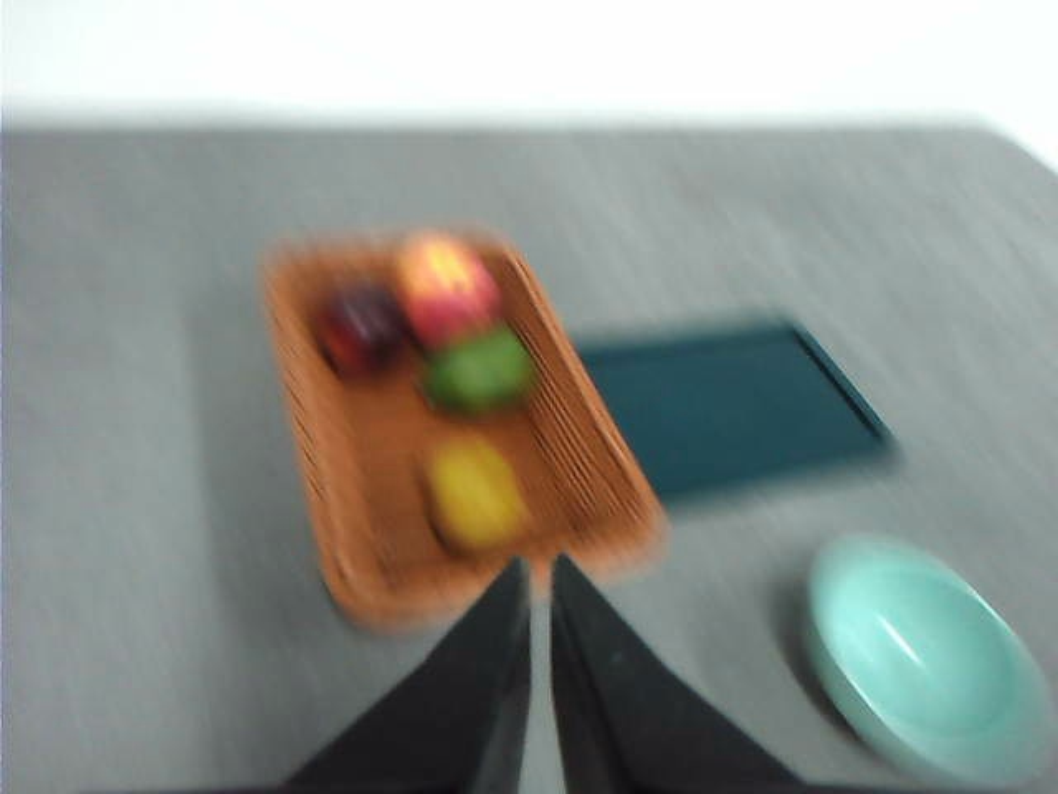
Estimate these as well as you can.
will need to grip the yellow-brown fruit at (476, 493), how wide is it
I need it in cm.
5.2 cm
how far apart the yellow-brown fruit at (476, 493) and the mint-teal bowl at (926, 654)
I need it in cm.
29.6 cm
Now determine: the mint-teal bowl at (926, 654) or the plate at (728, 406), which is farther from the camera?
The plate
